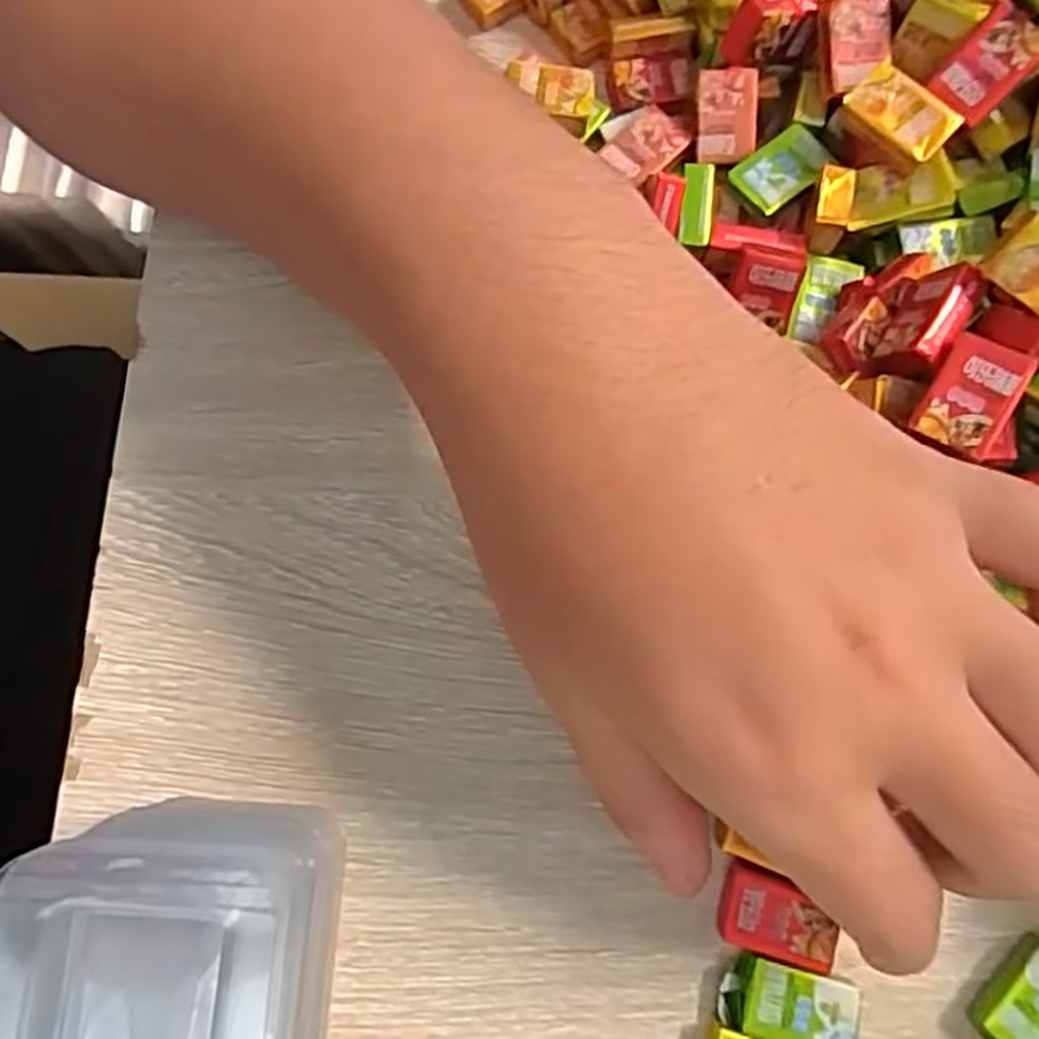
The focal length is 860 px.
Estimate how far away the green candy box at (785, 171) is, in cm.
23.7
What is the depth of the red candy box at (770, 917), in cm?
20.0
